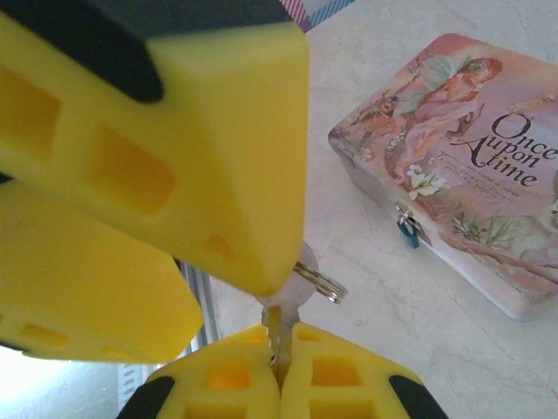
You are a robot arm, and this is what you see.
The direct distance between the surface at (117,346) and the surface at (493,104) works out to 0.350 meters.
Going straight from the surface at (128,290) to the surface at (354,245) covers 0.338 meters.
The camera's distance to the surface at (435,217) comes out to 0.281 meters.
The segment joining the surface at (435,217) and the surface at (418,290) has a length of 0.096 meters.
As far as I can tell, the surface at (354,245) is 0.395 meters from the camera.
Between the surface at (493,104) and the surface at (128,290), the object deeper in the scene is the surface at (493,104).
